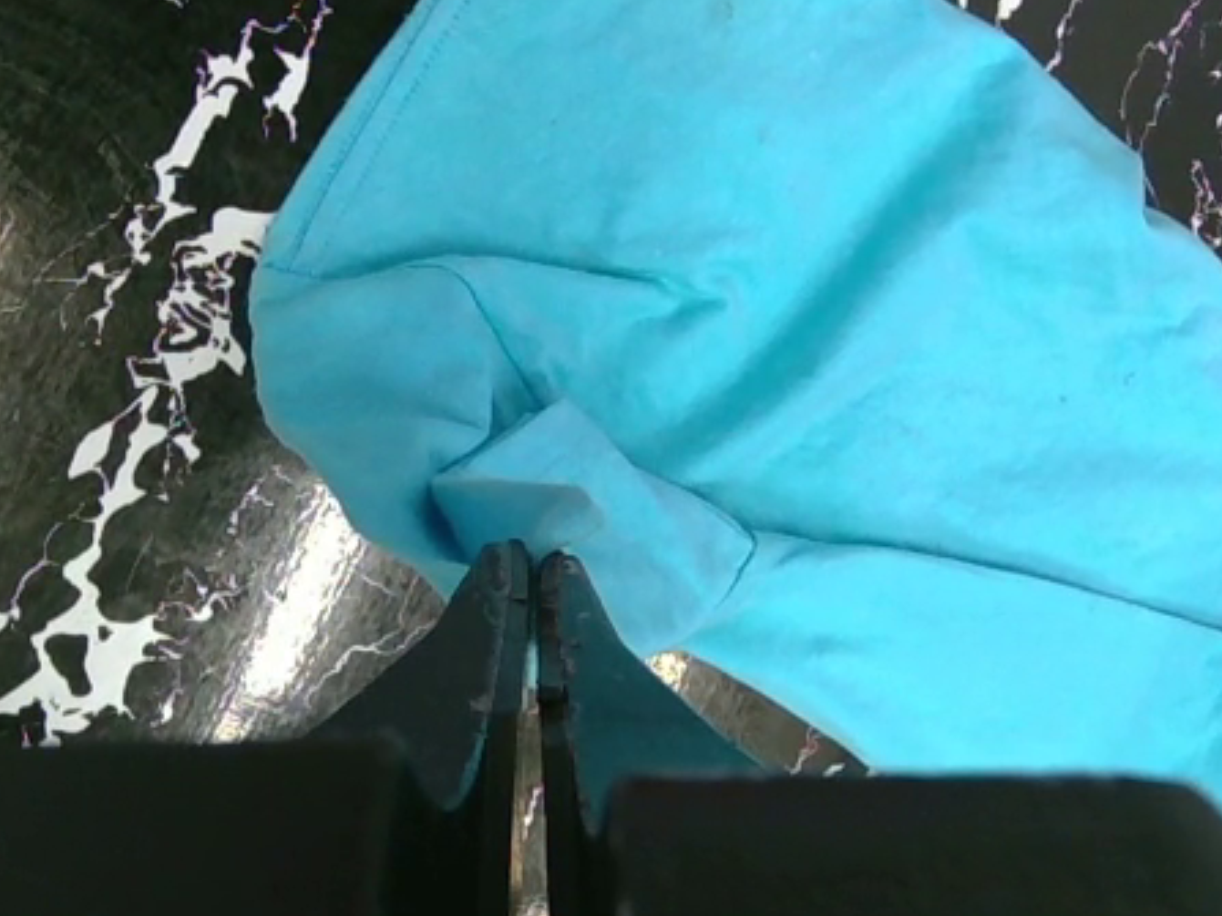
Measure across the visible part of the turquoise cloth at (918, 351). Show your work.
Real span: about 20.9 cm
Edge pixels: (771, 696), (1040, 68)
Apparent span = sqrt((1040 - 771)^2 + (696 - 68)^2) = 683 px
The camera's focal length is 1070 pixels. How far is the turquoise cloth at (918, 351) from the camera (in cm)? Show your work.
Depth = focal length * real span / apparent span = 1070 * 20.9 / 683 = 32.7 cm
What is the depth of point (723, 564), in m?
0.306
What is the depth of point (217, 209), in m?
0.268
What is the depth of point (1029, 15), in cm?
34.5
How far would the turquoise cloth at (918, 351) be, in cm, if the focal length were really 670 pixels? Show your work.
Depth = focal length * real span / apparent span = 670 * 20.9 / 683 = 20.5 cm
